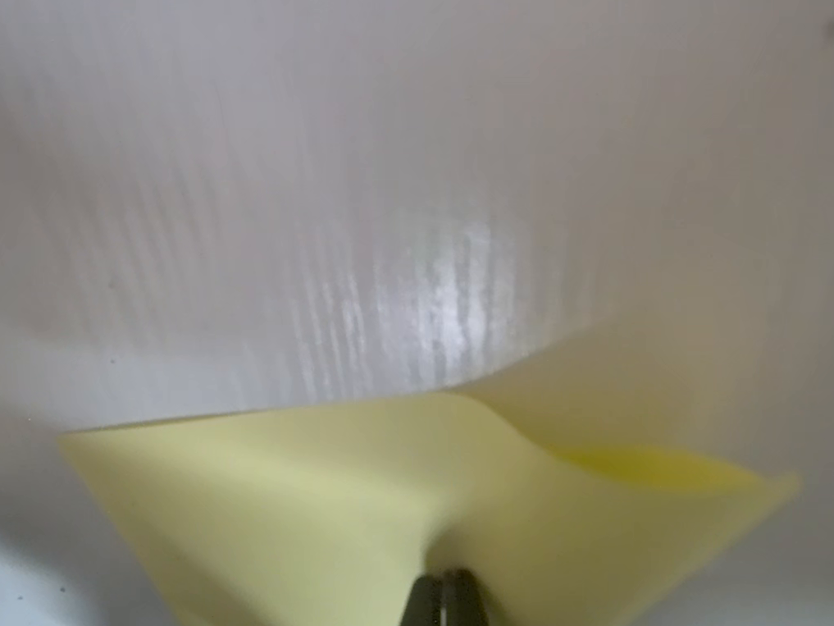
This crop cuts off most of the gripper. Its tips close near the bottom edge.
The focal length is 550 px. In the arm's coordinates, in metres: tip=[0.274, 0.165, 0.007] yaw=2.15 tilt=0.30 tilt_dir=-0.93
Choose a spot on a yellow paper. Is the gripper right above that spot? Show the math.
Yellow paper: at (319, 495)
Going straight down, the gripper lands at: (442, 595)
Offset right in the image ≈ -0.022 m
Offset up in the image ≈ 0.017 m
Image right, in the arm's axes = (cos(yaw), sin(yaw)) = (cos(2.15), sin(2.15)) = (-0.547, 0.837)
Image up, in the arm's axes = (-sin(yaw), cos(yaw)) = (-0.837, -0.547)
Move = offset right · image right + offset up · image up = -0.022 · (-0.547, 0.837) + 0.017 · (-0.837, -0.547) = (-0.002, -0.028) m
Goal = tip + move = (0.274, 0.165) + (-0.002, -0.028) = (0.272, 0.137) m
Distance to move = √((-0.002)² + (-0.028)²) = 0.028 m
Lined up (within 0.02 m)? 0.028 ≥ 0.02, so no
